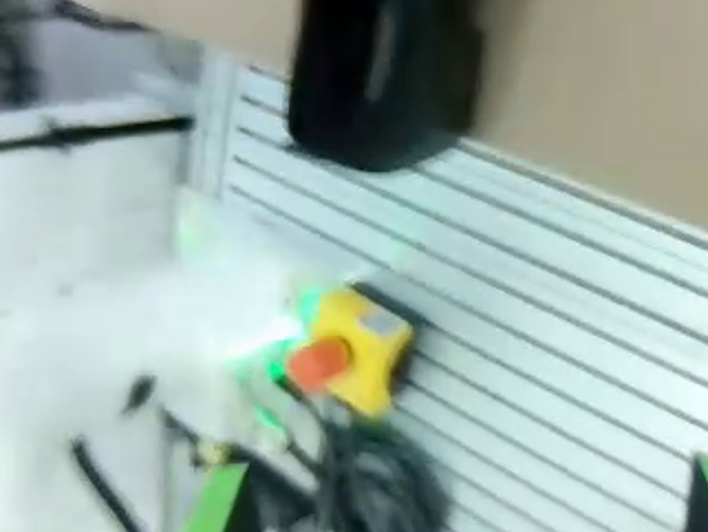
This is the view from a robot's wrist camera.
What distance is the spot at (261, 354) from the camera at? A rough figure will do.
Around 699 mm
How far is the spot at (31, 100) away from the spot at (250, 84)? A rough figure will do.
Around 2179 mm
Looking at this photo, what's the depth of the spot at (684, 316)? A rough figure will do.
Around 503 mm
